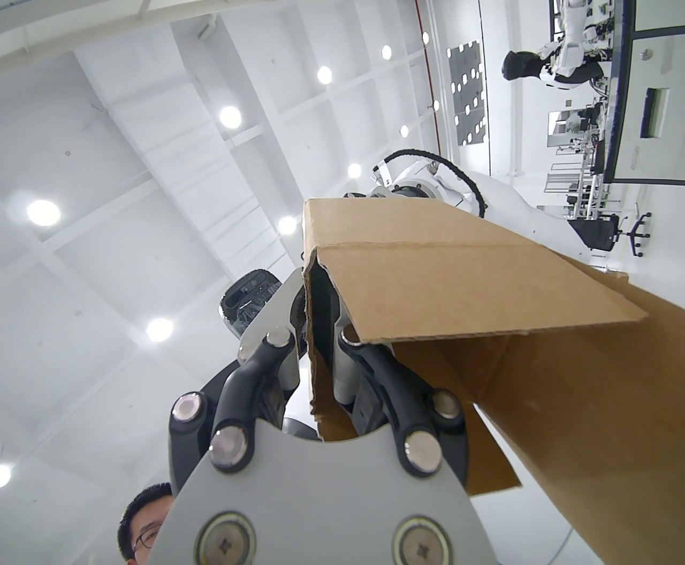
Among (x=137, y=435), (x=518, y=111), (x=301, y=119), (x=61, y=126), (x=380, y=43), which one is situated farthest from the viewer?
(x=518, y=111)

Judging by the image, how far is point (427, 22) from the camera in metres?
5.671

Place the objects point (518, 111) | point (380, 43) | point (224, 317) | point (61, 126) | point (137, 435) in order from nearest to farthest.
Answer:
point (224, 317)
point (61, 126)
point (137, 435)
point (380, 43)
point (518, 111)

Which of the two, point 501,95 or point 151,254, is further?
point 501,95

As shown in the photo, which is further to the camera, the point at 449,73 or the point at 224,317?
the point at 449,73

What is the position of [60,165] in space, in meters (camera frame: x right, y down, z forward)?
(-2.856, -1.198, 2.577)

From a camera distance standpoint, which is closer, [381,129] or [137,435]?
[137,435]

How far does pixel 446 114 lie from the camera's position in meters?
6.679

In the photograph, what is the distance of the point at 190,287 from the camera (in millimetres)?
3529

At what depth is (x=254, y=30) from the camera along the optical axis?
3408 mm

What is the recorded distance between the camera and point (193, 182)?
301.7cm

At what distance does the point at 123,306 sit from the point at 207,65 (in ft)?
11.181

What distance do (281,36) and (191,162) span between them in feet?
8.397

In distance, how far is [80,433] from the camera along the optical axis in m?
2.955

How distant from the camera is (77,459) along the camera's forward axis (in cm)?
296.0

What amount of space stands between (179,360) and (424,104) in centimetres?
768.2

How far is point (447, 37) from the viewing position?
6033 millimetres

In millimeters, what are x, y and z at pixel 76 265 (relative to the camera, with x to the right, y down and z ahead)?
(-2756, -129, 2732)

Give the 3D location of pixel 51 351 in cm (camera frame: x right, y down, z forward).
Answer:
(-305.9, 82.4, 270.3)

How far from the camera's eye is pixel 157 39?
257.9cm

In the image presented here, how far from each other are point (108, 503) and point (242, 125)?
5625 millimetres

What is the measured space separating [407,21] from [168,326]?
790.2 centimetres

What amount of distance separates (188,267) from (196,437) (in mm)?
3884
